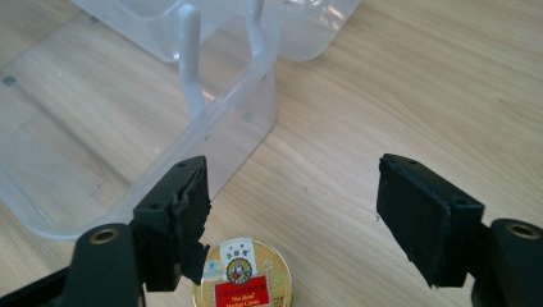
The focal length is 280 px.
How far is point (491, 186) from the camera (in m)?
0.235
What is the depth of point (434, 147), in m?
0.253
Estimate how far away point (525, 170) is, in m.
0.239
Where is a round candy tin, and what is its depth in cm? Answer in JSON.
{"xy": [247, 278], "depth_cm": 19.1}
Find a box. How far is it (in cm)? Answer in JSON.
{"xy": [96, 132], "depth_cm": 27.5}
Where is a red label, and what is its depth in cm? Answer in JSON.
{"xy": [247, 294], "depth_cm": 18.6}
